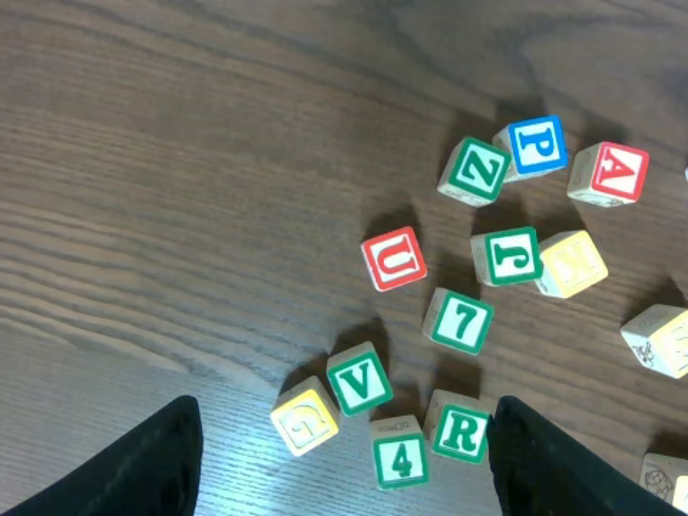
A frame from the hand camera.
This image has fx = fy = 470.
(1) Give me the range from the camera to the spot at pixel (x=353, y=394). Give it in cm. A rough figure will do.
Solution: 27cm
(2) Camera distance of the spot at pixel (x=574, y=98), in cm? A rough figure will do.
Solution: 30cm
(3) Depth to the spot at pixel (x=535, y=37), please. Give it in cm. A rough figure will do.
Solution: 30cm
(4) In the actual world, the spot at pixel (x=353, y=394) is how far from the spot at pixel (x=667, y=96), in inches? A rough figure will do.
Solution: 11in
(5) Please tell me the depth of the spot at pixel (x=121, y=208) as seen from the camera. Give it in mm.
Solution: 296mm
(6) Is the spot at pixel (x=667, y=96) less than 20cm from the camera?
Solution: no
